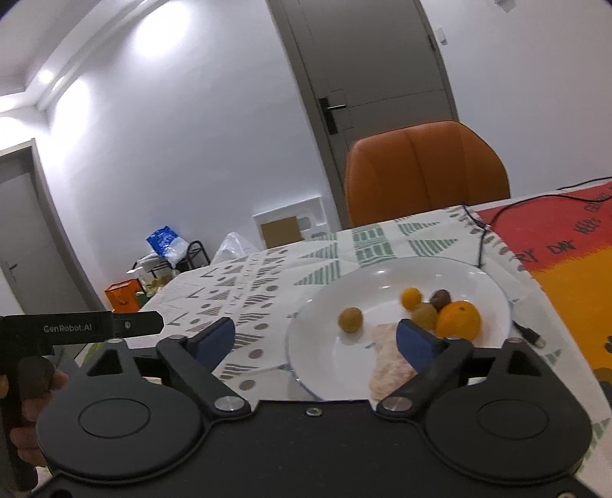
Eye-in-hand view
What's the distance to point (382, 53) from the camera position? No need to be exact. 4 ft
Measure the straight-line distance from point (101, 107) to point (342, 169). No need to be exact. 6 ft
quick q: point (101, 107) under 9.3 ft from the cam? yes
